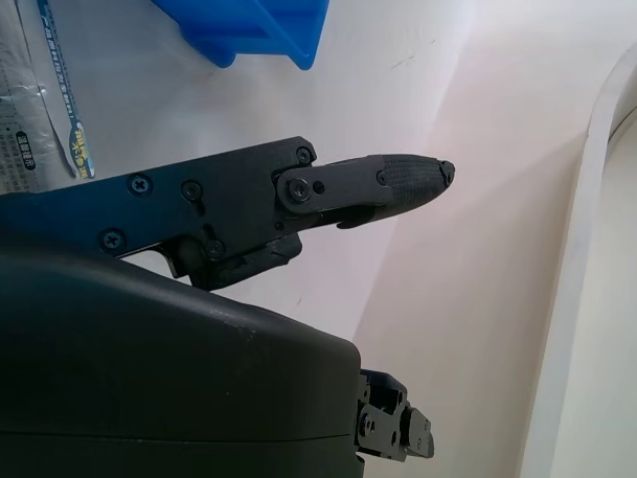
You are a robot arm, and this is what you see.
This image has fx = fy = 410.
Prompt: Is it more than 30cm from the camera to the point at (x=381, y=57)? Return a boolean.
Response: true

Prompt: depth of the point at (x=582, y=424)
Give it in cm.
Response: 63.6cm

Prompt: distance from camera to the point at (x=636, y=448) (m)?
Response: 0.595m

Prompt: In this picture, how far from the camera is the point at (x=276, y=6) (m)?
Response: 0.255m

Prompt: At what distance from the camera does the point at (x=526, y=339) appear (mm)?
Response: 737mm

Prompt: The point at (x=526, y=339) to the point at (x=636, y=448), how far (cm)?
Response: 21.5cm

